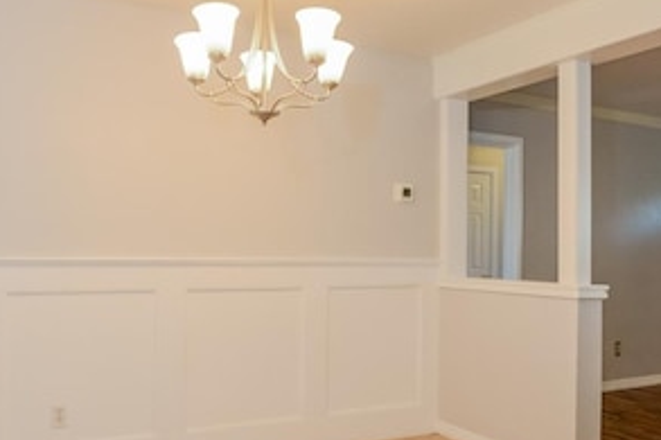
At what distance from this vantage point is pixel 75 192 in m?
3.20

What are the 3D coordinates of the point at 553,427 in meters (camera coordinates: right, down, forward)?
(1.13, 1.06, 3.38)

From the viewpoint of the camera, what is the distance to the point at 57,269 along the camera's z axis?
314 centimetres

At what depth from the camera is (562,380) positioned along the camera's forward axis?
3.35 metres

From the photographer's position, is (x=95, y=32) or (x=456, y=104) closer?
(x=95, y=32)

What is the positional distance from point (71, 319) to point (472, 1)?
2.49 metres

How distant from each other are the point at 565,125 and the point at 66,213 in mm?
2529

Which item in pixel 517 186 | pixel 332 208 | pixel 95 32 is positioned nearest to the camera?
pixel 95 32

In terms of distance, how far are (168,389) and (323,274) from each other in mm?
1085

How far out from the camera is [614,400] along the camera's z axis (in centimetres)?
525

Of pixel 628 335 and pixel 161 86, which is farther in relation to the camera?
pixel 628 335

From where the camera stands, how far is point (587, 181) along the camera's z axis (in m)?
3.47

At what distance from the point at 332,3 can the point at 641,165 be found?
12.3ft

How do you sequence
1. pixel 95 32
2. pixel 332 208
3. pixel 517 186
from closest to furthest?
pixel 95 32 → pixel 332 208 → pixel 517 186

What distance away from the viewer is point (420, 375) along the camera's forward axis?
416 cm

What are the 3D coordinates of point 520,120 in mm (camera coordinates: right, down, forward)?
(1469, -763, 5301)

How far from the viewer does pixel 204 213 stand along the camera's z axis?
11.5ft

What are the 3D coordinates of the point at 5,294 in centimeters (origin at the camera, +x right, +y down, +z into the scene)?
(-151, 35, 303)

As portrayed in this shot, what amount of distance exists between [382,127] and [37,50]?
1.95 m

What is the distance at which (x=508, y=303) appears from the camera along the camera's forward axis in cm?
372

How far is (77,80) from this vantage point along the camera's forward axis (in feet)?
10.6

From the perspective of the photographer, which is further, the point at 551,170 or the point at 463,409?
the point at 551,170

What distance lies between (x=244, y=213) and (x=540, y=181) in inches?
109
